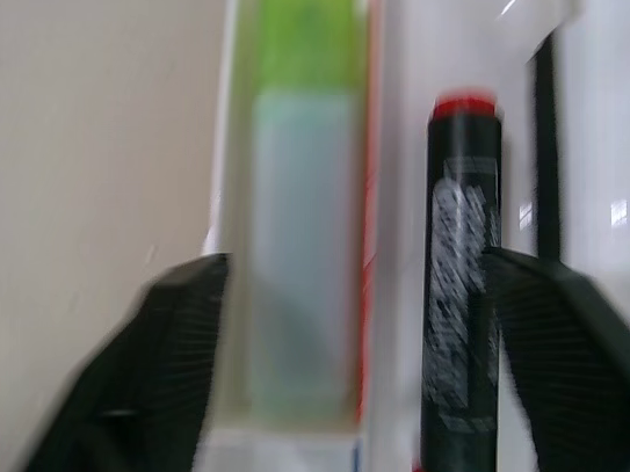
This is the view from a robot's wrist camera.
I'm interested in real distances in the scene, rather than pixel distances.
[request] The spot at <482, 389> from the spot at <302, 311>, distance?
[reply] 47 millimeters.
[request] The spot at <498, 126> from the spot at <406, 51>, distance?
[reply] 41 millimeters.
[request] The spot at <335, 401> from the spot at <320, 328>, distance?
[reply] 19 millimeters.
[request] How far from the camera would you say the spot at <335, 401> is?
[reply] 118 millimeters.
[request] I'd like the distance from the camera to the spot at <302, 311>.
[reply] 117 millimeters.
[request] So how far away from us is the spot at <311, 34> in this picture?
[reply] 118 millimeters.
[request] Is the spot at <498, 126> more distant from the camera than 70 millimeters? Answer yes or no.
[reply] Yes.
